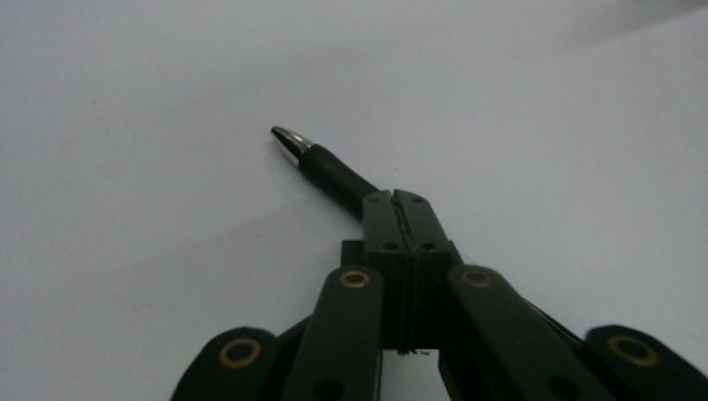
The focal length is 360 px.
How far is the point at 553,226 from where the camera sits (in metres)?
0.127

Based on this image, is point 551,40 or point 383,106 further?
point 551,40

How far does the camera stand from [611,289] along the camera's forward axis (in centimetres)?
12.0

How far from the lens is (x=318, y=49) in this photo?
14.7 centimetres

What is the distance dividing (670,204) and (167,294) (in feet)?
0.588

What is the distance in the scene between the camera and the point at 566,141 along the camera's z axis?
5.62 inches

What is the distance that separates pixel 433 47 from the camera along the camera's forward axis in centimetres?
15.4

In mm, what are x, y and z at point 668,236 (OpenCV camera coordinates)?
(115, 13, 130)

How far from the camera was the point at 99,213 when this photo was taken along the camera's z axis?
0.111 m

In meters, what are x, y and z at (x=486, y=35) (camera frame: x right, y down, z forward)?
(0.060, -0.073, 0.161)

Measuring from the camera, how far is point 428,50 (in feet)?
0.503

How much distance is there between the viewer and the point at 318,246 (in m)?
0.115

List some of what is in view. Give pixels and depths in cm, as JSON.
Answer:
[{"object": "plain white tabletop", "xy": [151, 208], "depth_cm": 11.3}]

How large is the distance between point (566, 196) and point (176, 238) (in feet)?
0.445

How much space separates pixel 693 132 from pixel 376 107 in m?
0.136

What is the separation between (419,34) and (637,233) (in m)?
0.115

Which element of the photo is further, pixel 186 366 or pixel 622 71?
pixel 622 71

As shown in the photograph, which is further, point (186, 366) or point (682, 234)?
point (682, 234)
